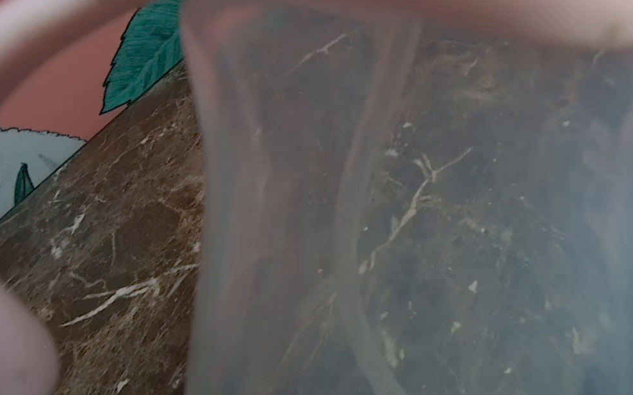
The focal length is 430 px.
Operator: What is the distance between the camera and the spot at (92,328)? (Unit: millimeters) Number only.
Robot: 392
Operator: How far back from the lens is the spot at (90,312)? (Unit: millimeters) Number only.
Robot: 402
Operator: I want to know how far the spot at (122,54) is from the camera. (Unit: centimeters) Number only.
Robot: 56.7
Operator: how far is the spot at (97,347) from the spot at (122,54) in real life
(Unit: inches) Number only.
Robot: 13.2
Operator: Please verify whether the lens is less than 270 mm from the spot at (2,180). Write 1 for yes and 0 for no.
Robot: 0
